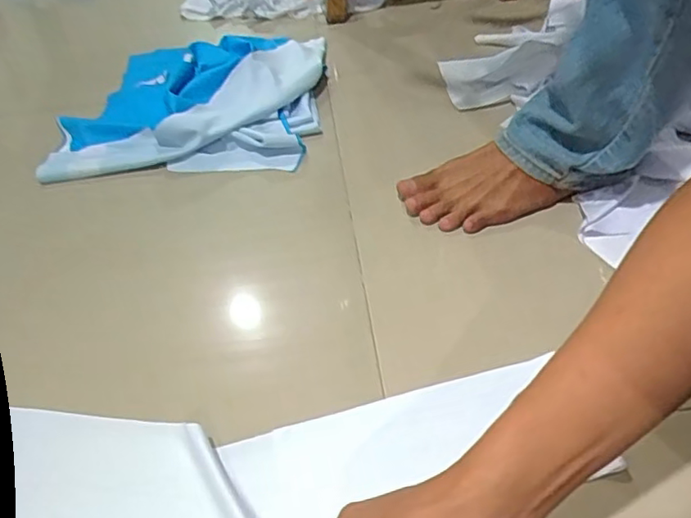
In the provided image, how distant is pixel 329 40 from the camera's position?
928 mm

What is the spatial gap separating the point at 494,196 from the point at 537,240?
0.063 metres

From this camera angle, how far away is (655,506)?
1.380 ft

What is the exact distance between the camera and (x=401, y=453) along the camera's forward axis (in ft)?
1.496

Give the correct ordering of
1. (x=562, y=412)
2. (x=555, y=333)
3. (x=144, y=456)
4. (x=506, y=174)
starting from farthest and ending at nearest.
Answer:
1. (x=506, y=174)
2. (x=555, y=333)
3. (x=144, y=456)
4. (x=562, y=412)

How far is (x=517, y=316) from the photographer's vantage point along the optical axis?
554 millimetres

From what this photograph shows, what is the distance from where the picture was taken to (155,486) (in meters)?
0.447

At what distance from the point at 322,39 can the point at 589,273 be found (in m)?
0.556

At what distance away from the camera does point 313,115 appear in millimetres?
774

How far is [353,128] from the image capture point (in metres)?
0.792

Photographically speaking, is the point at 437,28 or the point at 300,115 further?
the point at 437,28

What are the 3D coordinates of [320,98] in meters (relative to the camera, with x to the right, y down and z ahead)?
(-0.034, -0.215, 0.815)

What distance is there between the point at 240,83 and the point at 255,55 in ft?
0.186

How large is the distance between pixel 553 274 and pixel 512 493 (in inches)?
12.14

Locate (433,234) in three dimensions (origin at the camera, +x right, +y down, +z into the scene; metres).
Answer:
(0.091, -0.026, 0.629)

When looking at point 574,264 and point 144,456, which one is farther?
point 574,264

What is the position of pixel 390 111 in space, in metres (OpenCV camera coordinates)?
(0.058, -0.193, 0.794)

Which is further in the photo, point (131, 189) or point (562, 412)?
point (131, 189)

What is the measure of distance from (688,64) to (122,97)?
0.636 m

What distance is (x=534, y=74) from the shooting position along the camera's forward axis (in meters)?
0.791

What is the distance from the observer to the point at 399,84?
0.832 metres

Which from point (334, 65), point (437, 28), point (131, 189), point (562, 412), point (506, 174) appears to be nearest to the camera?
point (562, 412)

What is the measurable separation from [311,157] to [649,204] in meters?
0.378
